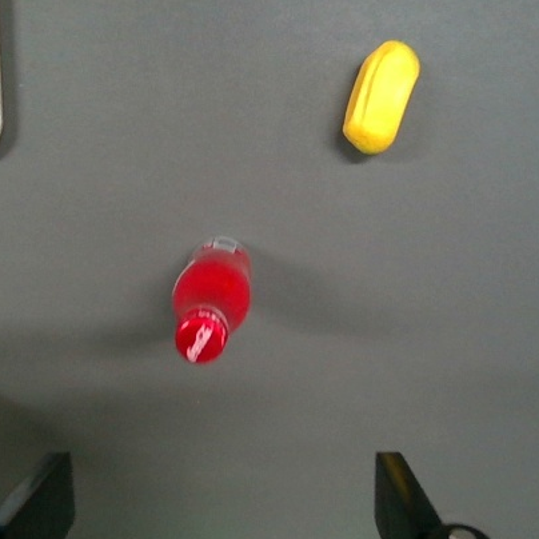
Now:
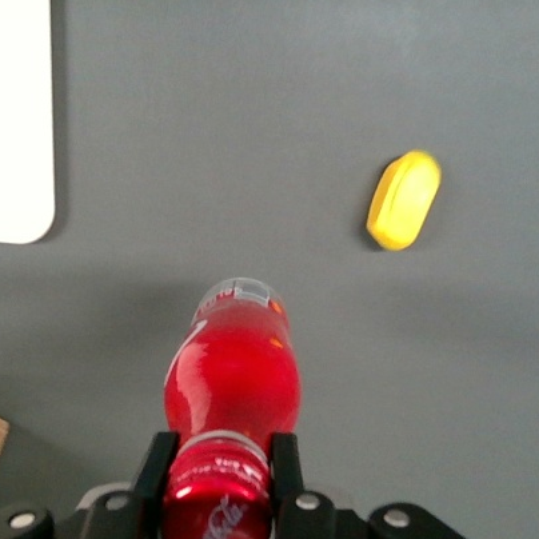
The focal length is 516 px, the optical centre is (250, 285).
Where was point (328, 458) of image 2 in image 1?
[314, 407]
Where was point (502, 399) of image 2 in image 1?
[504, 333]
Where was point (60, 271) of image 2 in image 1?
[9, 194]
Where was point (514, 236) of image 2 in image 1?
[507, 142]
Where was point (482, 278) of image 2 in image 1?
[474, 191]
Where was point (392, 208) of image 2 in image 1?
[368, 102]
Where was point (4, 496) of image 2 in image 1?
out of view
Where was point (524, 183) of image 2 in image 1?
[515, 81]
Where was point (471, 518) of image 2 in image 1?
[477, 475]
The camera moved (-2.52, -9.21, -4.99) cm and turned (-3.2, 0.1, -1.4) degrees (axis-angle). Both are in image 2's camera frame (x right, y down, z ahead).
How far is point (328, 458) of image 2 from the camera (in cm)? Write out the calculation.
In image 1: (314, 407)
Lens distortion: small
Corrected for the turn = (314, 407) rotated by (3.2, -0.1, 1.4) degrees = (310, 378)
Shift in y = 378 - 458 = -80 px
Pixels from centre = 378 - 285 = 93 px
Depth = (focal length * move down - pixels from centre * move ahead) / shift = (516 * (-9.21) - 93 * (-4.99)) / (-80) = (-4752.36 - (-464.07)) / (-80) = -4288.29 / (-80) = 53.6 cm
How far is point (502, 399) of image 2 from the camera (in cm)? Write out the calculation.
In image 1: (504, 333)
Lens distortion: small
Corrected for the turn = (504, 333) rotated by (3.2, -0.1, 1.4) degrees = (501, 310)
Shift in y = 310 - 399 = -89 px
Pixels from centre = 310 - 285 = 25 px
Depth = (focal length * move down - pixels from centre * move ahead) / shift = (516 * (-9.21) - 25 * (-4.99)) / (-89) = (-4752.36 - (-124.75)) / (-89) = -4627.61 / (-89) = 52.0 cm
